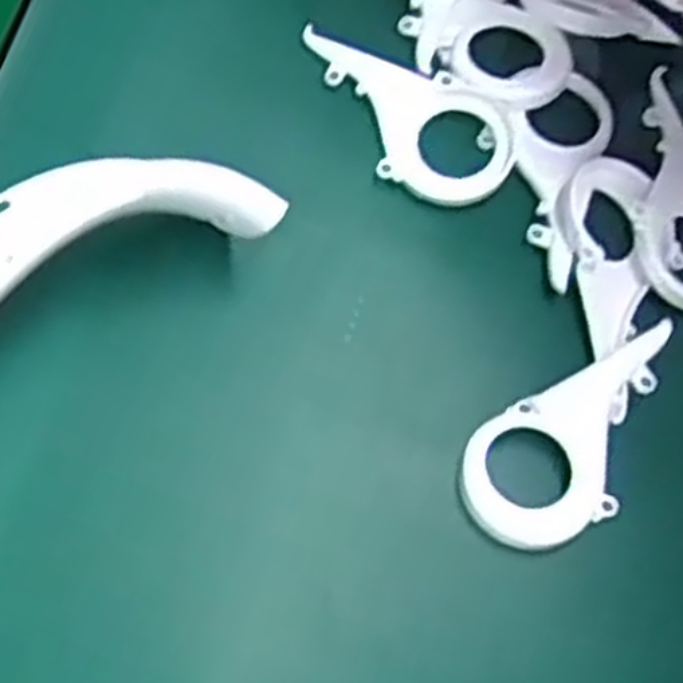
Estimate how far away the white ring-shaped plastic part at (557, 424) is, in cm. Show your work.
Endpoints: (668, 321), (478, 530)
Actual size ~ 9.3 cm
Size in the image = sqrt((668 - 478)**2 + (530 - 321)**2) = 282 px
Focal length ~ 1060 px
Distance from the camera = focal length * actual size / size in the image = 1060 * 9.3 / 282 = 35.0 cm
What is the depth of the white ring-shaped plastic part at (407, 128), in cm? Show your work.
Endpoints: (302, 41), (513, 134)
Actual size ~ 8.6 cm
Size in the image = sqrt((513 - 302)**2 + (134 - 41)**2) = 231 px
Distance from the camera = focal length * actual size / size in the image = 1060 * 8.6 / 231 = 39.5 cm
